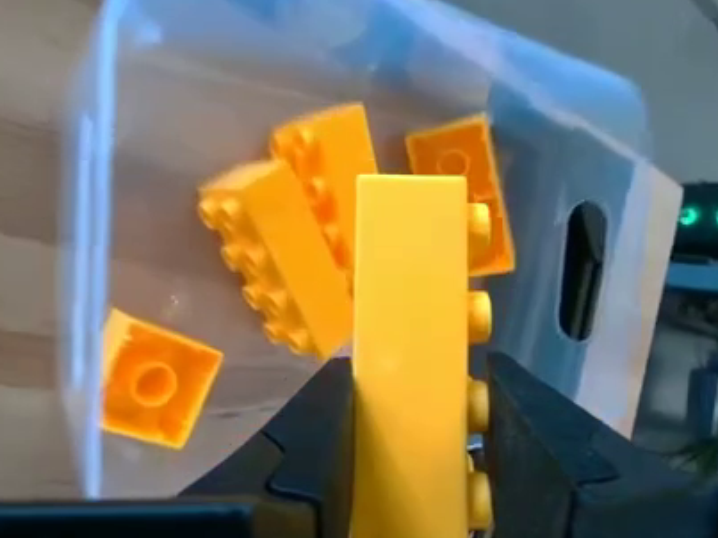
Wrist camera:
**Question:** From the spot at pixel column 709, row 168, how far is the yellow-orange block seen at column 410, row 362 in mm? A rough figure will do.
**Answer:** 2605

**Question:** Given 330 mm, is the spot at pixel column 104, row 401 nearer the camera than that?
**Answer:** Yes

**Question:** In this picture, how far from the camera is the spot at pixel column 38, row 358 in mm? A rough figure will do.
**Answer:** 174

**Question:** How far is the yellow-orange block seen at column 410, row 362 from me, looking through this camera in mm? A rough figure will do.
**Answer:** 96

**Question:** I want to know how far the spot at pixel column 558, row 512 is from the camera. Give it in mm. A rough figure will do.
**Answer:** 64

